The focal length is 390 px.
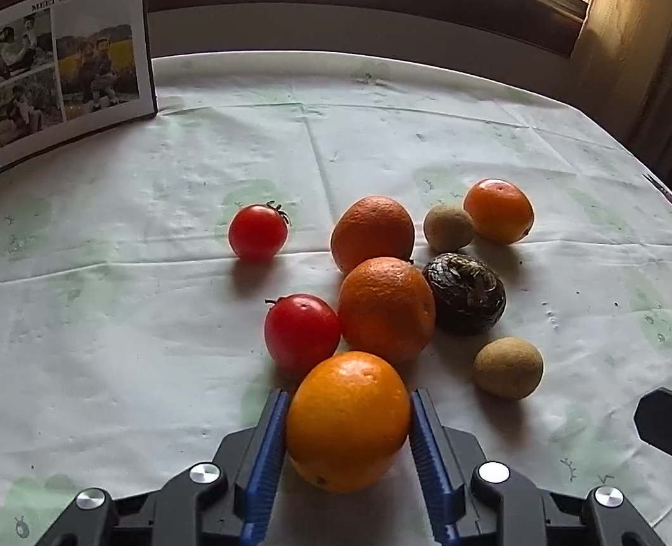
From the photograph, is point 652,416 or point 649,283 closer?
point 652,416

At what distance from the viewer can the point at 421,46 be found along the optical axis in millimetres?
643

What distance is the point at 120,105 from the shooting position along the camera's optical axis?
274 mm

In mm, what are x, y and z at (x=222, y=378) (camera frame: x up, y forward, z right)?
(-39, 139, -43)

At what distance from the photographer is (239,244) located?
17.4 cm

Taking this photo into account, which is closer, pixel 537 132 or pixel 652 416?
pixel 652 416

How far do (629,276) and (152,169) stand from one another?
1.098 feet

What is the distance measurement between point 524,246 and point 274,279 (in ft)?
0.494

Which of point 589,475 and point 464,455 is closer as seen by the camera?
point 464,455

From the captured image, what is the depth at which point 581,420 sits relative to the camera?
0.452 ft

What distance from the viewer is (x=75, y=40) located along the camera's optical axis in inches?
8.86

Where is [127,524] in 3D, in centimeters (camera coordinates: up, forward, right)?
(-5.3, 6.2, -4.6)

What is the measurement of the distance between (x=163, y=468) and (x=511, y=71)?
0.885 m

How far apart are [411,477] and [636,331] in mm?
170

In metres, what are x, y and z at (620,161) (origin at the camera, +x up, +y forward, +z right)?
(0.149, 0.381, 0.354)

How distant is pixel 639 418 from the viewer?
0.091m

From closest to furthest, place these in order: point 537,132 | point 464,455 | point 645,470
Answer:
point 464,455
point 645,470
point 537,132

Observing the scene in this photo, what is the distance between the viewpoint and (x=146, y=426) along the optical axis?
12.0 centimetres

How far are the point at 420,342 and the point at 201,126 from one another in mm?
241

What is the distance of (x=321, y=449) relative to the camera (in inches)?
3.83

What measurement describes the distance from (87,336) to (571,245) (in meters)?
0.283

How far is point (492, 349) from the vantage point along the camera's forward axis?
0.141 meters

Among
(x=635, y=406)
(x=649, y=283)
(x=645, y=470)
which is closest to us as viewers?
(x=645, y=470)
